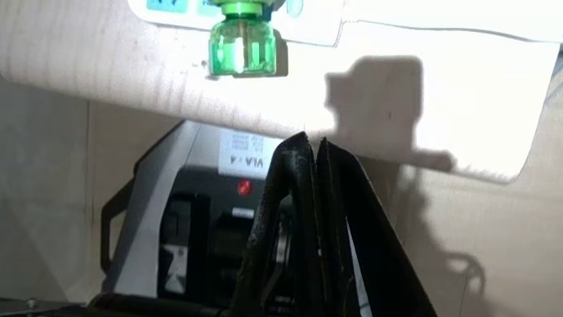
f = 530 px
| the spot at (103, 41) to the spot at (124, 147) straight line (cm) | 84.6 |
| the spot at (494, 64) z-depth (cm) | 39.6 |
| range offset the spot at (103, 41) behind the spot at (511, 20) (cm) | 7.1 |
| the spot at (437, 33) distance to camera (cm) | 40.3 |
| depth of the spot at (244, 18) (cm) | 39.5 |
| the spot at (452, 71) depth (cm) | 40.4 |
